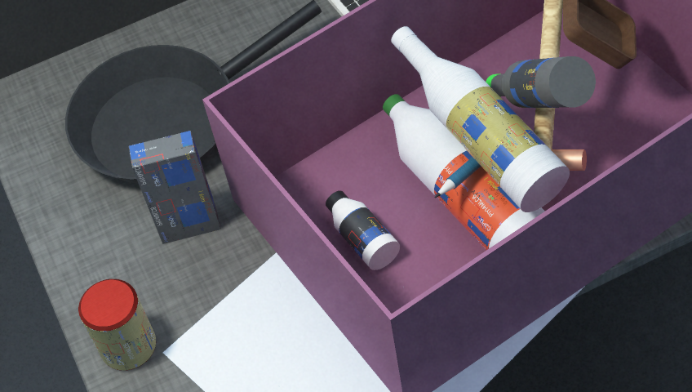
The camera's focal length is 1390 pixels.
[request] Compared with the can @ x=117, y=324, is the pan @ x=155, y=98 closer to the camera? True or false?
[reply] False
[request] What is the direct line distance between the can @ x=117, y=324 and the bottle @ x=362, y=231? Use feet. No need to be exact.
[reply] About 1 foot
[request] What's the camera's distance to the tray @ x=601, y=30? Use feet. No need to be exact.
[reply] About 6 feet
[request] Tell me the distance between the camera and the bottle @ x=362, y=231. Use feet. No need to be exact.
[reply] About 6 feet
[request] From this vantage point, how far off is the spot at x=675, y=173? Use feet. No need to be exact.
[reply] About 6 feet
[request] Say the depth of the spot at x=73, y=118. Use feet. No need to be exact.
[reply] About 6 feet
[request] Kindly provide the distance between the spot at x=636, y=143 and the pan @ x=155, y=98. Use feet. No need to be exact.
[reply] About 2 feet
